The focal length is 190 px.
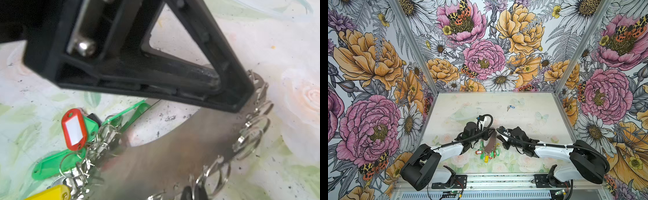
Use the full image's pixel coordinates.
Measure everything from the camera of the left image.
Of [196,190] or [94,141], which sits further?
[94,141]

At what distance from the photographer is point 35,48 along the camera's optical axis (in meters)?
0.076

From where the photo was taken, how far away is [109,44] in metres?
0.077

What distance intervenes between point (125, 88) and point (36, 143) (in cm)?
19.3

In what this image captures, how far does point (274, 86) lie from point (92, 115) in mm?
220

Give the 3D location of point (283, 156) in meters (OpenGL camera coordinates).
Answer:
(0.127, -0.055, -0.185)

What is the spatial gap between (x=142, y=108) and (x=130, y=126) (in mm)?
23

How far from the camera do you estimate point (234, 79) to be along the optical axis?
0.256 ft

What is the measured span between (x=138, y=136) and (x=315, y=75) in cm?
23.4

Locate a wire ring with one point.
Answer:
(193, 193)

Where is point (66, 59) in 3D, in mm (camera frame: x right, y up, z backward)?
(-32, 13, -74)

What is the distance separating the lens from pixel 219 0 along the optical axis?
31.7cm

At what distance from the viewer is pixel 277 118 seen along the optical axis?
8.07 inches

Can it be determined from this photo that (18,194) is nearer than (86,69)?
No

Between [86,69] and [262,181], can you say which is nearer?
[86,69]

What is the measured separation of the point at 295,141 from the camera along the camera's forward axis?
7.47 inches

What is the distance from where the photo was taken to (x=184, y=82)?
8.5cm

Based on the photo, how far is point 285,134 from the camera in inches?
7.67
